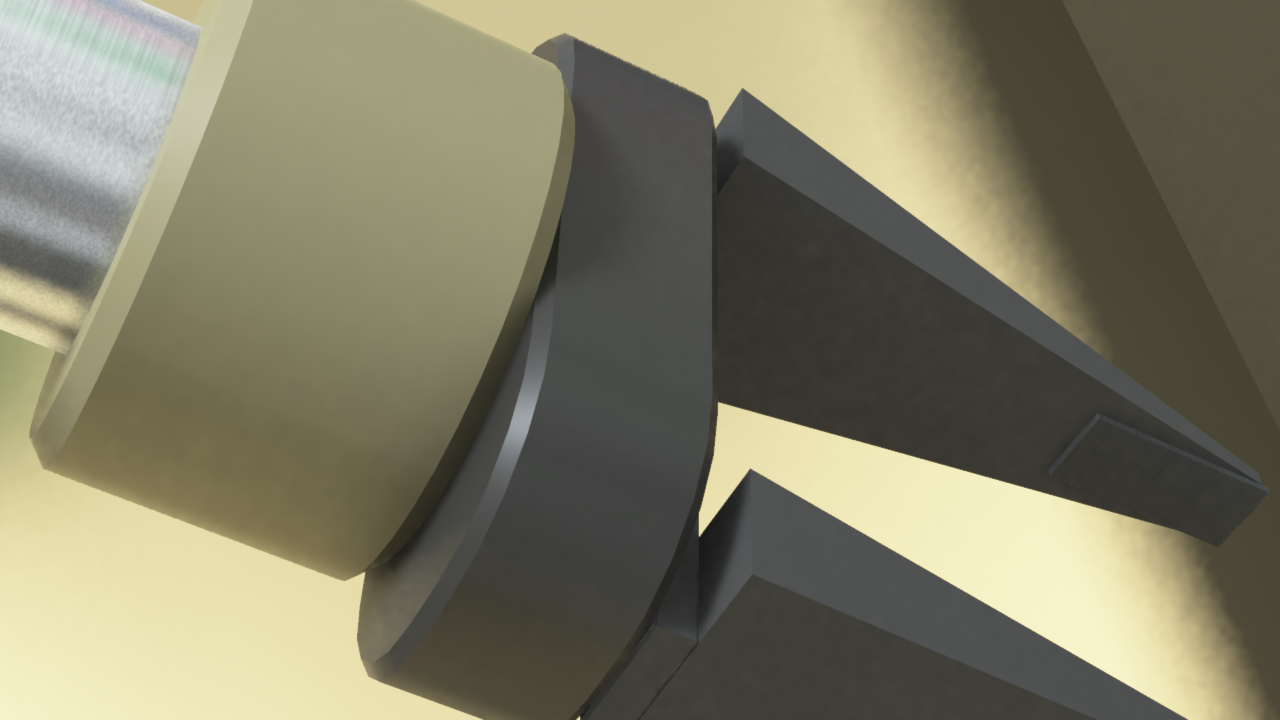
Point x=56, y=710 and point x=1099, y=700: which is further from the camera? point x=56, y=710
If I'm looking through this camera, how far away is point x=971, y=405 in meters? 0.351 m
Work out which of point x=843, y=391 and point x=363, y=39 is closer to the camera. point x=363, y=39
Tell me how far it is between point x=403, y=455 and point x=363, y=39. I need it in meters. 0.049 m
